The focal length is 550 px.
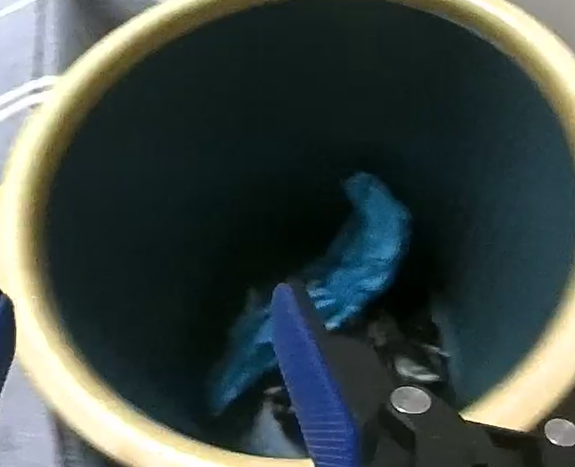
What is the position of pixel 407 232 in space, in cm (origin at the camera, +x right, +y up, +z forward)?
(8.2, -0.1, 36.9)

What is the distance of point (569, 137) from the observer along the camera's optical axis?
0.667 ft

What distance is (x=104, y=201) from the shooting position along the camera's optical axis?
0.262m

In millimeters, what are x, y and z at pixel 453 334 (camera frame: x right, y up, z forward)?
(117, -71, 365)

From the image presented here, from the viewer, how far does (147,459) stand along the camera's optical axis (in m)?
0.146

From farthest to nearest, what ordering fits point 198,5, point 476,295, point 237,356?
point 237,356, point 476,295, point 198,5

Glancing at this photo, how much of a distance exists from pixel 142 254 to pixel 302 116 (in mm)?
126

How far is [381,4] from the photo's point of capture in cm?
26.6

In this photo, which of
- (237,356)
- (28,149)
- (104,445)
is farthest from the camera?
(237,356)

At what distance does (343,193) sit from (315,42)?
11.5 centimetres

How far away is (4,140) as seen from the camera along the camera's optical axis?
27.6 cm

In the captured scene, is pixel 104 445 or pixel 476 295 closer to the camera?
pixel 104 445

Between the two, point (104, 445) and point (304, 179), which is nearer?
point (104, 445)

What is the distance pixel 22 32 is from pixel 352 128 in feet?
0.779

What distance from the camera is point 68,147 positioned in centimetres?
23.5

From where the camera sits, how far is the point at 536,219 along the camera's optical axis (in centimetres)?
24.3

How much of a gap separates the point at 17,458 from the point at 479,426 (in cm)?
17.0

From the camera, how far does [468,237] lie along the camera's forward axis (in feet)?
1.099

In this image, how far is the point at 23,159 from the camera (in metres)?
0.216

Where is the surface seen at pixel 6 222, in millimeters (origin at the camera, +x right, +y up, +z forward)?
(-111, 2, 199)

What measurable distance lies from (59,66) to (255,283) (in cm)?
20.7

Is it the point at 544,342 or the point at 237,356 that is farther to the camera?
the point at 237,356

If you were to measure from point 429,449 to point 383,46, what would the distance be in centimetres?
24.9
